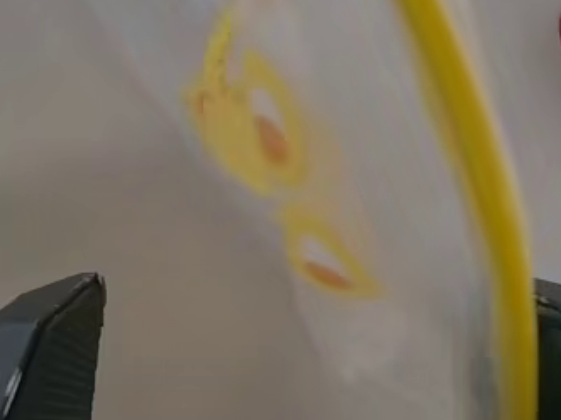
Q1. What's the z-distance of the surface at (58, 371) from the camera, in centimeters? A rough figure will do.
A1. It's about 8 cm away.

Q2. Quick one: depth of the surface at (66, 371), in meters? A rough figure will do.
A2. 0.08 m, roughly.

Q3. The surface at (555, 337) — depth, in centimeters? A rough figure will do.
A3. It's about 8 cm away.

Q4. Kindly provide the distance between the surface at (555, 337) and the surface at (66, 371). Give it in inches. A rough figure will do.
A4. Somewhere around 2 in.

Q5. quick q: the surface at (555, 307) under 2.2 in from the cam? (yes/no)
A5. No.

